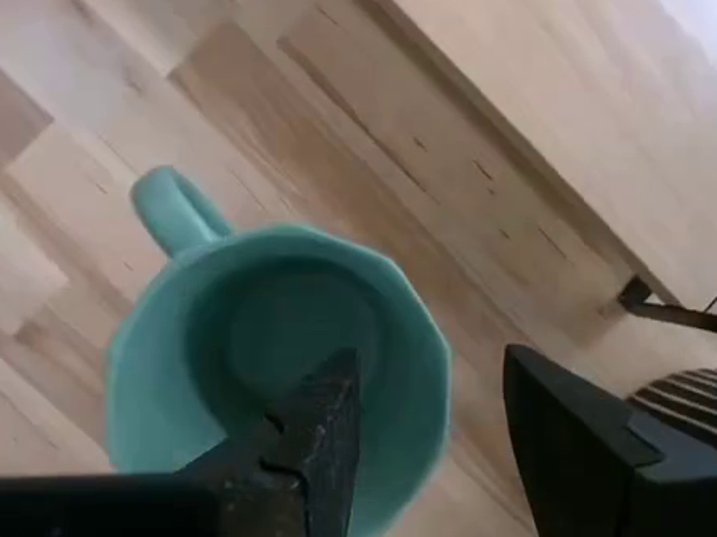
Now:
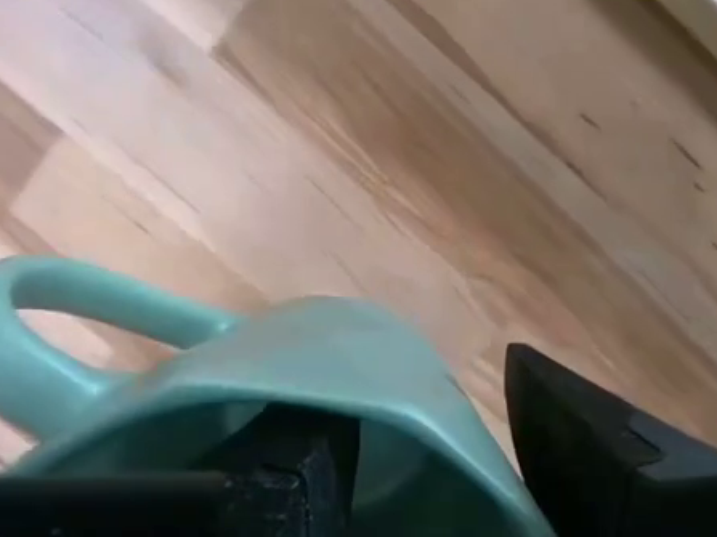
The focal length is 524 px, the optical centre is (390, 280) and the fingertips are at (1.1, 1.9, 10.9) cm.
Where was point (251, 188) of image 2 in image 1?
[186, 170]
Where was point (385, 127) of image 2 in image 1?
[283, 137]
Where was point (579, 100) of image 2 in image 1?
[413, 128]
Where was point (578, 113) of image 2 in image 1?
[412, 137]
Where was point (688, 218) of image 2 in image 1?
[485, 212]
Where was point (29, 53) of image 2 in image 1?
[36, 63]
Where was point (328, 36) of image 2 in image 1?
[248, 74]
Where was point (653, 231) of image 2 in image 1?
[461, 219]
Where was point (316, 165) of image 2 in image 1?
[233, 158]
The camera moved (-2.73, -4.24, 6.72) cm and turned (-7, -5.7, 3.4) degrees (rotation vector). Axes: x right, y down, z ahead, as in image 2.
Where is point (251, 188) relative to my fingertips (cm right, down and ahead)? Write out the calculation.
In image 1: (186, 170)
Lens distortion: small
With the camera's turn undone = (186, 170) rotated by (7, 5.7, -3.4) degrees = (231, 117)
Disparity in y = 117 − 188 = -71 px
Pixels from centre = 117 − 280 = -163 px
Depth = (focal length × move down − pixels from centre × move ahead) / disparity = (524 × (-4.24) − (-163) × 6.72) / (-71) = (-2221.76 − (-1095.36)) / (-71) = -1126.4 / (-71) = 15.9 cm
Right of the camera = (x − centre x) × depth / focal length = (251 − 390) × 15.9 / 524 = -4.2 cm
Down from the camera = (y − centre y) × depth / focal length = (188 − 280) × 15.9 / 524 = -2.8 cm
Offset = (right, down, depth) − fingertips = (-4.2, -2.8, 15.9) − (1.1, 1.9, 10.9) = (-5.3, -4.7, 5.0) cm
Would the fingertips close on that exact spot? no
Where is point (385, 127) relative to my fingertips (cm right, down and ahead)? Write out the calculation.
In image 1: (283, 137)
Lens distortion: small
With the camera's turn undone = (283, 137) rotated by (7, 5.7, -3.4) degrees = (323, 74)
Disparity in x = 323 − 385 = -62 px
Pixels from centre = 323 − 390 = -67 px
Depth = (focal length × move right − pixels from centre × move ahead) / disparity = (524 × (-2.73) − (-67) × 6.72) / (-62) = (-1430.52 − (-450.24)) / (-62) = -980.28 / (-62) = 15.8 cm
Right of the camera = (x − centre x) × depth / focal length = (385 − 390) × 15.8 / 524 = -0.2 cm
Down from the camera = (y − centre y) × depth / focal length = (127 − 280) × 15.8 / 524 = -4.6 cm
Offset = (right, down, depth) − fingertips = (-0.2, -4.6, 15.8) − (1.1, 1.9, 10.9) = (-1.3, -6.5, 4.9) cm
Would the fingertips close on that exact spot? no
